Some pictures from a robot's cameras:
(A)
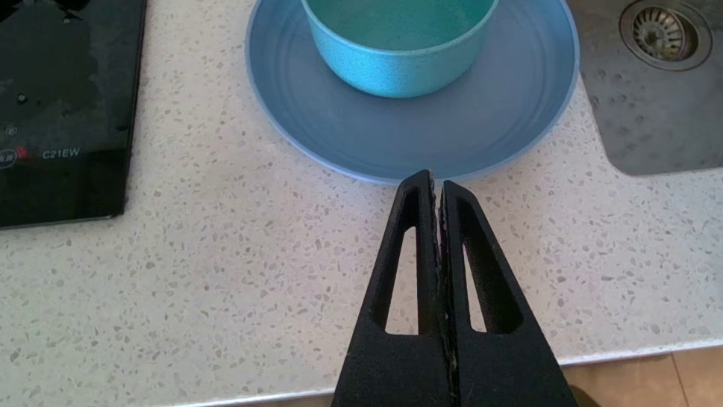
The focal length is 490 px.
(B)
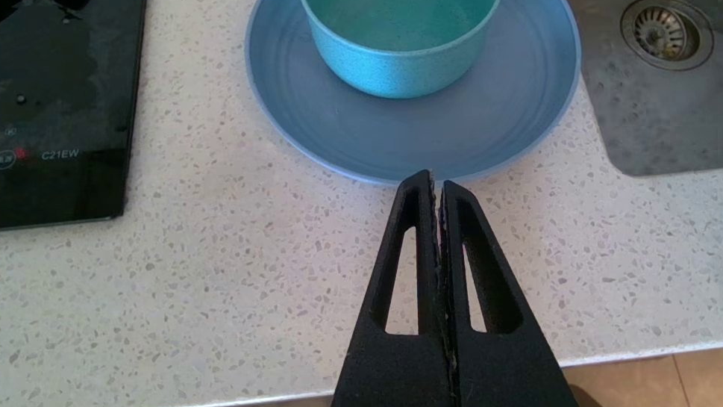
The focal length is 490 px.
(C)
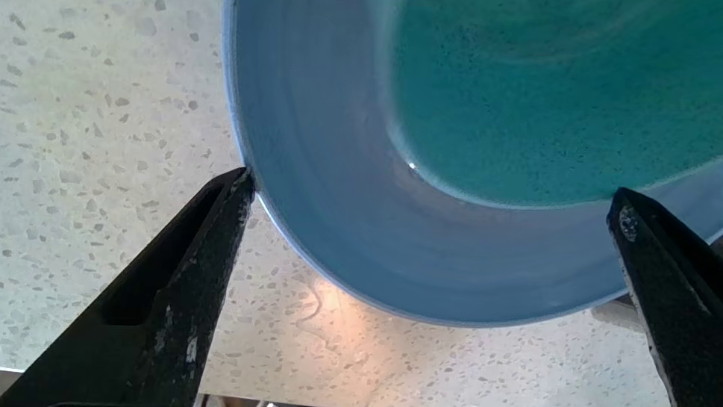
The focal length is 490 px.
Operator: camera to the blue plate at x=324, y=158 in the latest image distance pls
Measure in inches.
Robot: ~6.2 in
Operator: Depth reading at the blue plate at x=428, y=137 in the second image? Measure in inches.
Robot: ~11.6 in
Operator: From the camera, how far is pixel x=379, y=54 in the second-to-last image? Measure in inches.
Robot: ~10.1 in
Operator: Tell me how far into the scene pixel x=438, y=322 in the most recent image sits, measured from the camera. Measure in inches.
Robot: ~7.3 in
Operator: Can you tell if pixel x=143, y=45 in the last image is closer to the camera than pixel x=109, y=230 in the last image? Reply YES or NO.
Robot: YES
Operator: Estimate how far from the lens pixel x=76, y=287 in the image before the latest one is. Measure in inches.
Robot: ~10.9 in
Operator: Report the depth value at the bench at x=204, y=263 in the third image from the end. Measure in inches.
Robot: ~11.0 in
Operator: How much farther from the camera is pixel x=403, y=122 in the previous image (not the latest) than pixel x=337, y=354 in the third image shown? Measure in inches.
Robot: 2.7 in
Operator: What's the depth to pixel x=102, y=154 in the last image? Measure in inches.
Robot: ~6.0 in
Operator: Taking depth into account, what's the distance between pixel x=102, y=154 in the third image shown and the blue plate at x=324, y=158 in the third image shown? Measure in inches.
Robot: ~2.7 in
